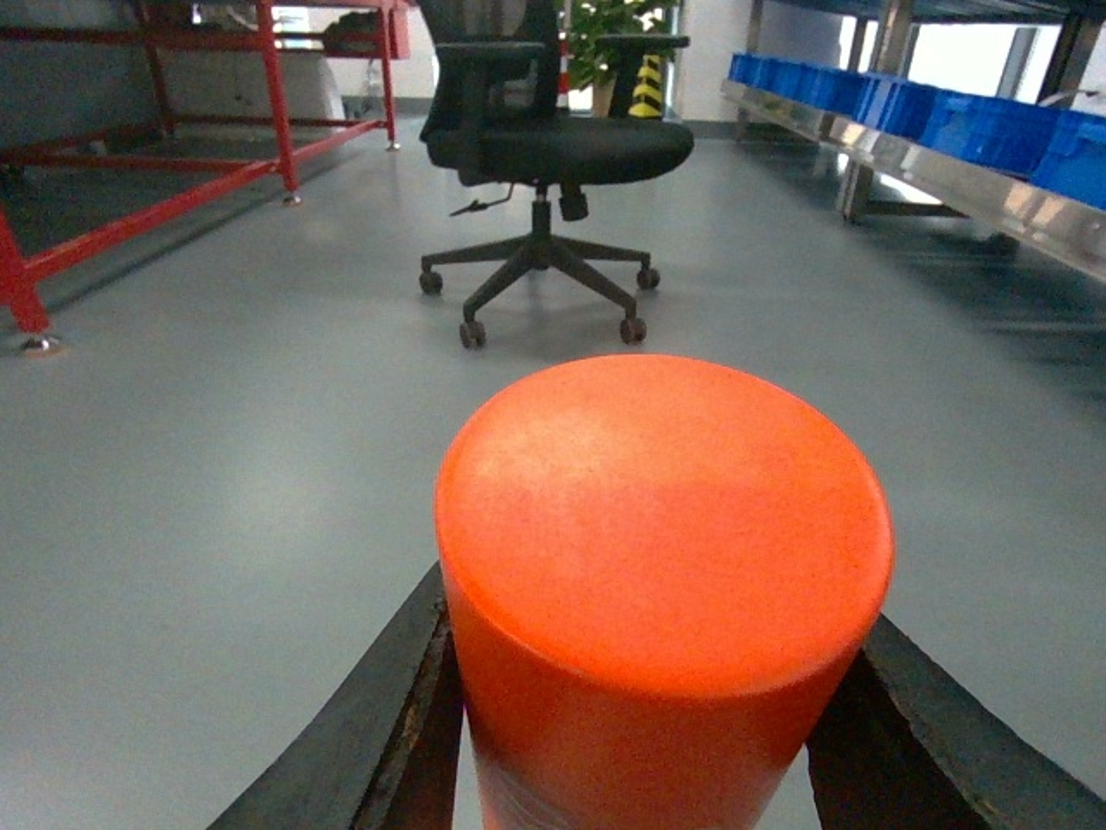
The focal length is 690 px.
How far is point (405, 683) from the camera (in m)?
0.07
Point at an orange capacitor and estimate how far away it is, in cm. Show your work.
Position in the image: (667, 569)
Opposite edges: (446, 592), (887, 592)
Apparent size = 887 - 446 = 441 px
Real size ≈ 4.0 cm
Distance = focal length * real size / apparent size = 690 * 4.0 / 441 = 6.3 cm
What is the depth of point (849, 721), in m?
0.07
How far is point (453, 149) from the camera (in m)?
1.42
